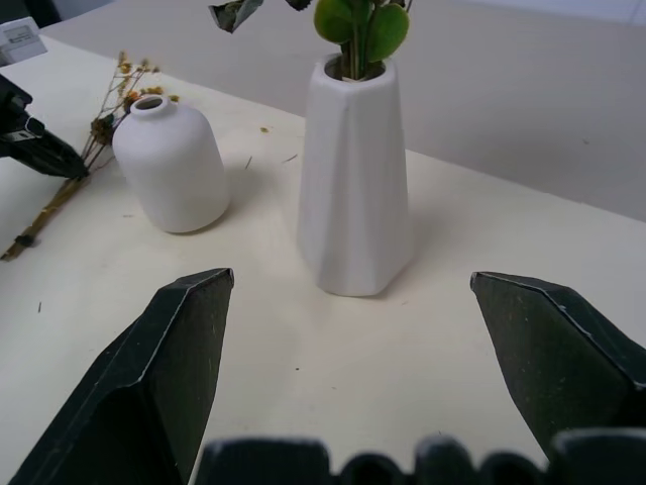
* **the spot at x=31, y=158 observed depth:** 320 mm
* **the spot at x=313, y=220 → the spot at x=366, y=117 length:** 74 mm
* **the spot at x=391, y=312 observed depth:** 266 mm
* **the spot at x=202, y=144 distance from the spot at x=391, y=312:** 178 mm
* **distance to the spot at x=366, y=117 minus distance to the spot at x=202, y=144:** -99 mm
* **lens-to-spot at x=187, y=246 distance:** 314 mm
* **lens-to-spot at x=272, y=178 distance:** 365 mm
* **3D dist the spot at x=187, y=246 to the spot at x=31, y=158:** 148 mm
